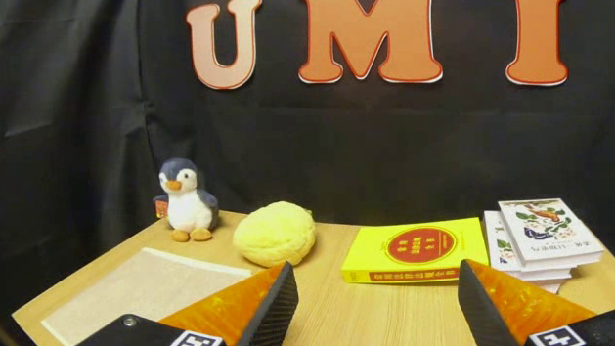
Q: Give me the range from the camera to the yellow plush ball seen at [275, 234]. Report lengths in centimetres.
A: 59.3 cm
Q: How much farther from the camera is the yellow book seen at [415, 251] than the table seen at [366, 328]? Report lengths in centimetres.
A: 9.4 cm
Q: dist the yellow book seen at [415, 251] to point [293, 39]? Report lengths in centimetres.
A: 64.1 cm
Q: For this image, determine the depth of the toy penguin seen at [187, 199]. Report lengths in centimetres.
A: 74.0 cm
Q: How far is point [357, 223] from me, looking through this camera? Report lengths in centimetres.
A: 86.6 cm
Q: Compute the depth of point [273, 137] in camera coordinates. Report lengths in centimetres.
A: 88.9 cm
